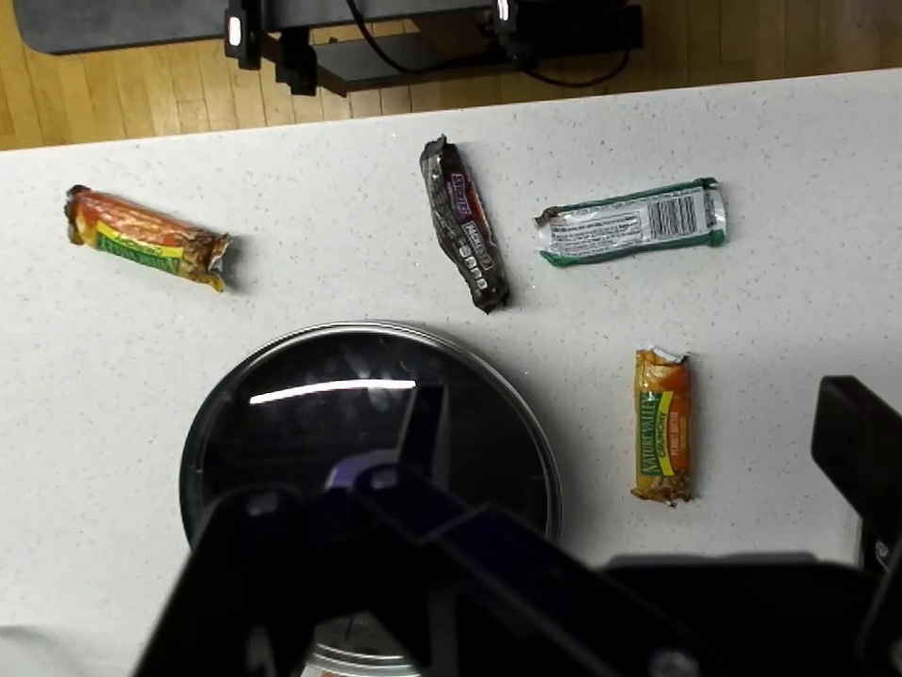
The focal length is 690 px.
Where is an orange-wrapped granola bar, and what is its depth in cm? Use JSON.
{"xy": [144, 236], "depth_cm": 49.9}
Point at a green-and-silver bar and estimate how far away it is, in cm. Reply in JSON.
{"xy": [633, 224], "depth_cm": 47.3}
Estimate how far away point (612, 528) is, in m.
0.554
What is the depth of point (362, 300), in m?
0.526
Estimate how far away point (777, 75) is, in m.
1.258
